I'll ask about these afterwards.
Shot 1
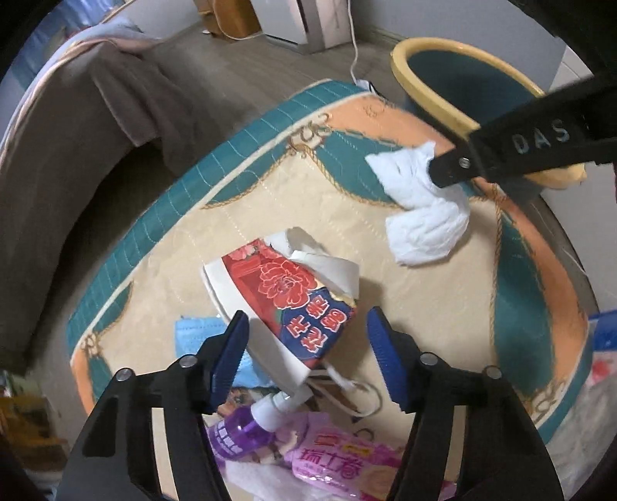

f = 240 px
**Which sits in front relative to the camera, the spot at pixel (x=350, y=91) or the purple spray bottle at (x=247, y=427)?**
purple spray bottle at (x=247, y=427)

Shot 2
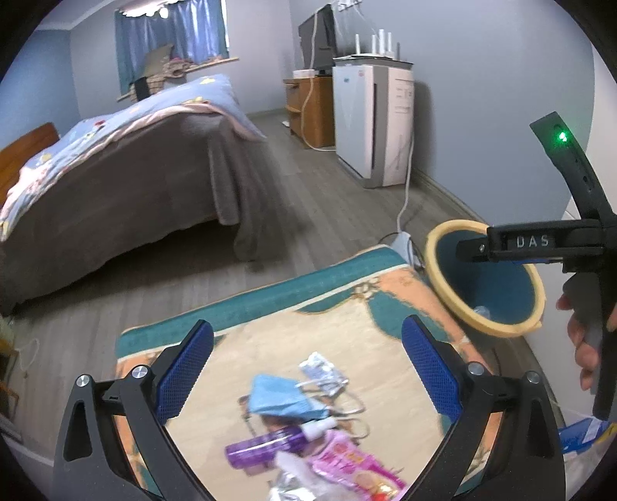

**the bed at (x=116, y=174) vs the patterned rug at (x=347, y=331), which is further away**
bed

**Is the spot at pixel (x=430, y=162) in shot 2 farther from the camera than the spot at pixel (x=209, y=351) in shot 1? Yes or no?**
yes

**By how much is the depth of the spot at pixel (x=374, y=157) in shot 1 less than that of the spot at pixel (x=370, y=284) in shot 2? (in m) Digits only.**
0.181

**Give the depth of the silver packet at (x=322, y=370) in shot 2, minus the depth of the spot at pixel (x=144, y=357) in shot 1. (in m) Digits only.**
0.104

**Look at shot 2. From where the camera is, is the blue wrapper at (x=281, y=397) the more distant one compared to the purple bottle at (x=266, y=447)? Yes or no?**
yes

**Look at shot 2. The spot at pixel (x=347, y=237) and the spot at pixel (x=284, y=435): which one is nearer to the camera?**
spot at pixel (x=284, y=435)

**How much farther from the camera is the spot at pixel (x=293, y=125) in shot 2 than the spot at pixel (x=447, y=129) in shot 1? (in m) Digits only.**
1.430

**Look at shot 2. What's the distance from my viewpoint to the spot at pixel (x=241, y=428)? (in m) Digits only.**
0.218

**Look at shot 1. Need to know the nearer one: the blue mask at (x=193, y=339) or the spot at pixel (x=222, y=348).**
spot at pixel (x=222, y=348)

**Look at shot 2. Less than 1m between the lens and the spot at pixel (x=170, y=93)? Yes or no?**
yes

